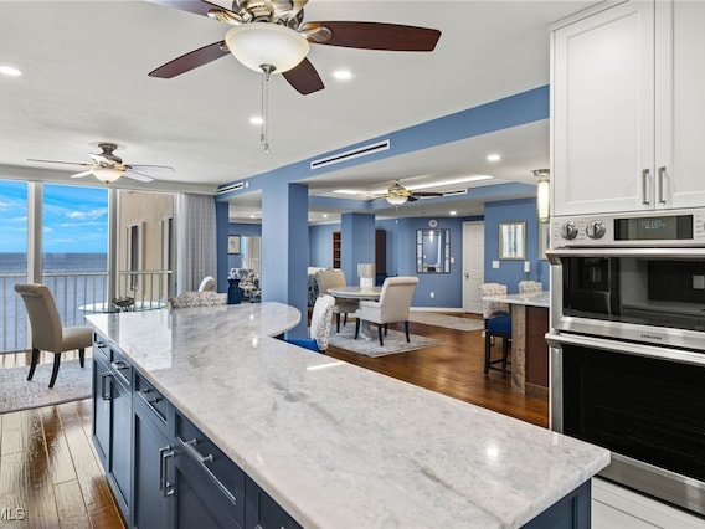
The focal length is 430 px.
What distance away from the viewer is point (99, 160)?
160 inches

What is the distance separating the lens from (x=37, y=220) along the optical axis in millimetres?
5470

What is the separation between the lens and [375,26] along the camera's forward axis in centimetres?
159

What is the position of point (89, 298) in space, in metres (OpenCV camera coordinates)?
(-3.95, 0.51, 6.23)

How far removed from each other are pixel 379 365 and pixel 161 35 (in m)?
3.87

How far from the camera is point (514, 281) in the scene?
7.65 m

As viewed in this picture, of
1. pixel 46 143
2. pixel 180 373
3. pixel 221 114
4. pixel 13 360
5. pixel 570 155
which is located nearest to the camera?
pixel 180 373

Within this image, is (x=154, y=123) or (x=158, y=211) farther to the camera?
(x=158, y=211)

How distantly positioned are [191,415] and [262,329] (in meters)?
1.31

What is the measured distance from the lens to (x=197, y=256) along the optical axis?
6936mm

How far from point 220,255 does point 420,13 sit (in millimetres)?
6070

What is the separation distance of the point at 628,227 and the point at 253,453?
173 cm

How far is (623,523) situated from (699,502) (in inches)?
11.0

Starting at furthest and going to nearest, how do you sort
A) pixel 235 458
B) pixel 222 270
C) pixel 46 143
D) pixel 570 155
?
pixel 222 270
pixel 46 143
pixel 570 155
pixel 235 458

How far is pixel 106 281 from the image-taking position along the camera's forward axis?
6.23 metres

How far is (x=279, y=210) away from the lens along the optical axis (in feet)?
18.1

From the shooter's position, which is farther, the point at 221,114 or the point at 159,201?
the point at 159,201

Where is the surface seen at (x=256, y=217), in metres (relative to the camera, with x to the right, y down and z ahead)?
(-2.72, -1.31, 11.86)

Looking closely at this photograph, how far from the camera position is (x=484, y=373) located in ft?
15.4

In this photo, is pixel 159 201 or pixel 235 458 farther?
pixel 159 201

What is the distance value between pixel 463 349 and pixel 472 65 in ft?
13.7

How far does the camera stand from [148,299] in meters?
8.09

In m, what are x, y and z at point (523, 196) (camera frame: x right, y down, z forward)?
(2.78, -1.11, 7.08)
